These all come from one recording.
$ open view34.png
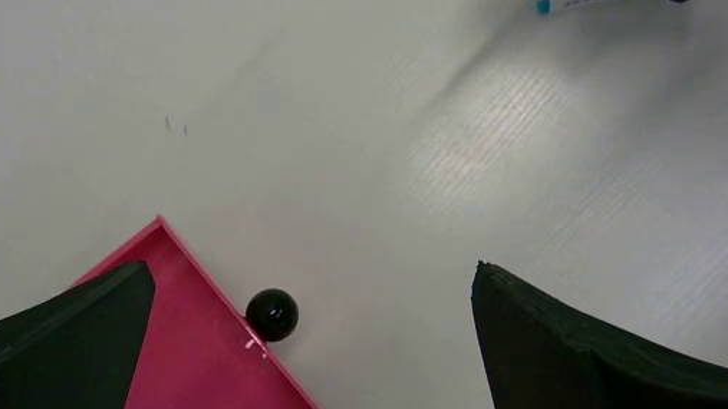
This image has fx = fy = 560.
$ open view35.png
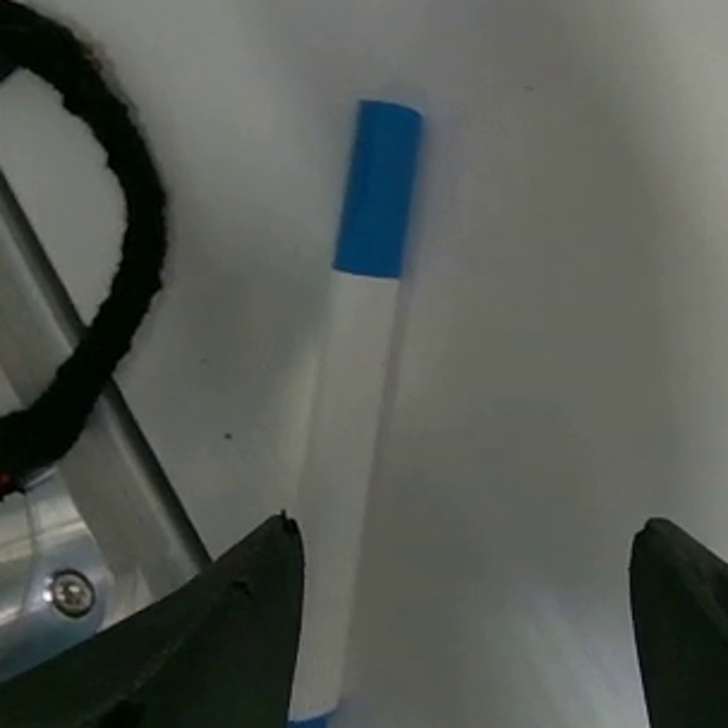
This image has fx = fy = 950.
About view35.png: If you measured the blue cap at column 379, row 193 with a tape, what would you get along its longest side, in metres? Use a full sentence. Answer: In the real world, the longest dimension of the blue cap at column 379, row 193 is about 0.030 metres.
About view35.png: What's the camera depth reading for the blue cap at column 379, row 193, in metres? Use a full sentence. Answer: The depth of the blue cap at column 379, row 193 is 0.166 metres.
